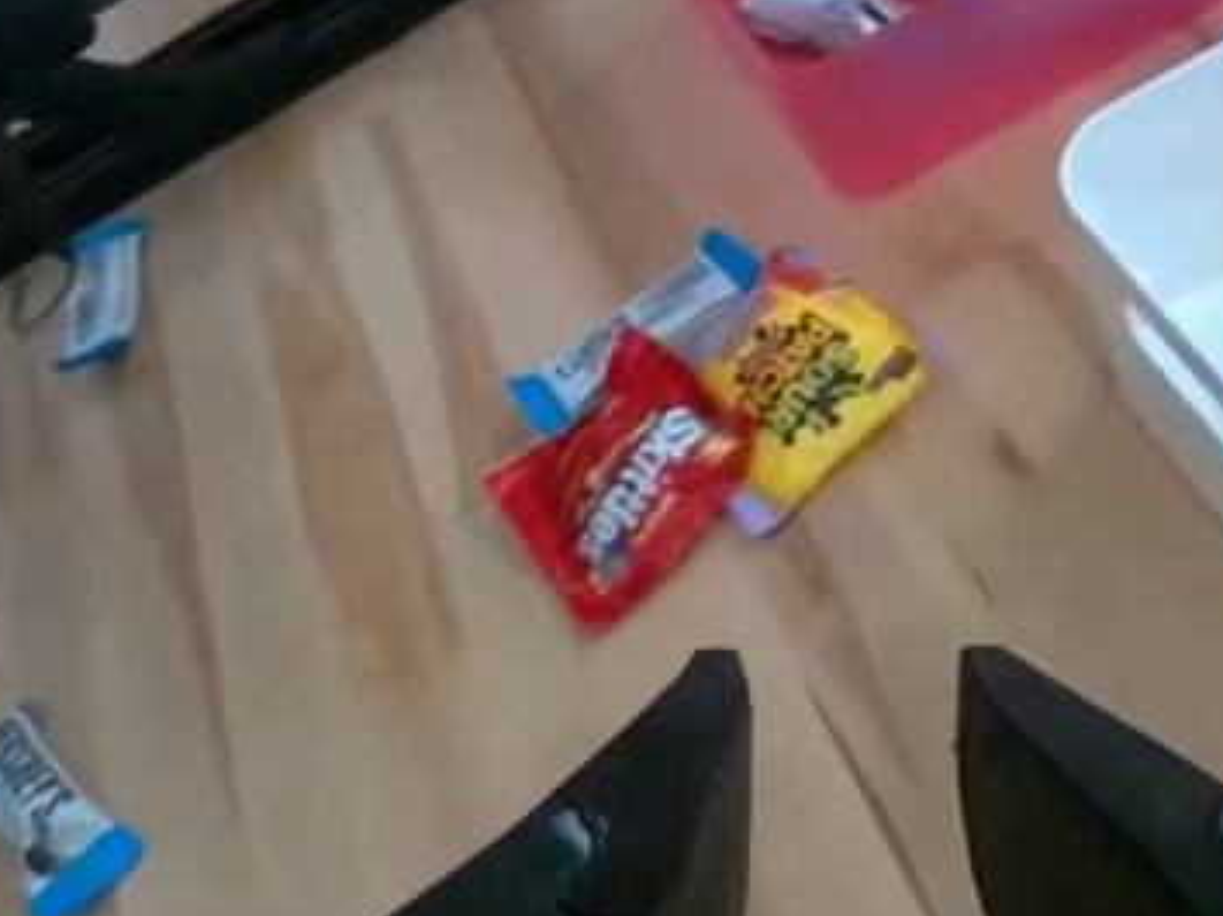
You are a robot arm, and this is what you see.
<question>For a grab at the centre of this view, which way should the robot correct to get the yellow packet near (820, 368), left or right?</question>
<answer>right</answer>
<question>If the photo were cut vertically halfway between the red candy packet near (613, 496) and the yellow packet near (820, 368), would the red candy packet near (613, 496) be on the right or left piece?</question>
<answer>left</answer>
